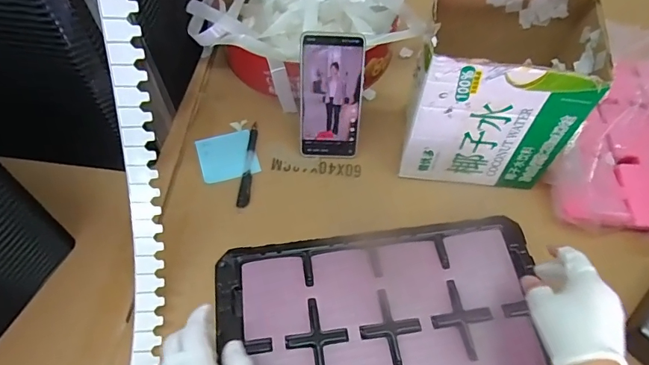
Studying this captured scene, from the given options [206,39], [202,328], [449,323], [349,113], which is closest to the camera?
[202,328]

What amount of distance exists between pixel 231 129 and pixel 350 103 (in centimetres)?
18.2

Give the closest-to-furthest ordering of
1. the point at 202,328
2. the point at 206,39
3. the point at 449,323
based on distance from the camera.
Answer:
the point at 202,328 → the point at 449,323 → the point at 206,39

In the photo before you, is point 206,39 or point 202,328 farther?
point 206,39

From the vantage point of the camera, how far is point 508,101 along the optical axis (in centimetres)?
46.7

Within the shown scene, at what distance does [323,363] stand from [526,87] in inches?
13.80

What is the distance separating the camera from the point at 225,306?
49.5 cm

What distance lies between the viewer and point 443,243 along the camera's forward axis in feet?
1.783

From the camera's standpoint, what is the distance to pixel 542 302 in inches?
16.45

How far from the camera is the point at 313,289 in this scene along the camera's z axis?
1.680ft

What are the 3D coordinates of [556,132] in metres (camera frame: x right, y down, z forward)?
(0.260, -0.056, 0.495)

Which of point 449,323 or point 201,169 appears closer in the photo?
point 449,323

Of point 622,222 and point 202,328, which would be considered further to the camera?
point 622,222

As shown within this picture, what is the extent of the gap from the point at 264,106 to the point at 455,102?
0.979 ft

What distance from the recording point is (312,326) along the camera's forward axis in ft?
1.600

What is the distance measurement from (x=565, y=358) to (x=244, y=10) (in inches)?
25.83

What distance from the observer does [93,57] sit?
43.1 cm

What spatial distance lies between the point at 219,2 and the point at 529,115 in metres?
0.463

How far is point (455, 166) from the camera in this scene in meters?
0.568

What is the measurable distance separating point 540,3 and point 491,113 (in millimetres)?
150

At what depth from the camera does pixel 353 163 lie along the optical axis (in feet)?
1.999

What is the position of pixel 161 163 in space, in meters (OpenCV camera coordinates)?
(-0.217, -0.025, 0.599)

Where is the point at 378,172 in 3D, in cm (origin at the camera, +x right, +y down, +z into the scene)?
(7.5, -1.4, 61.7)
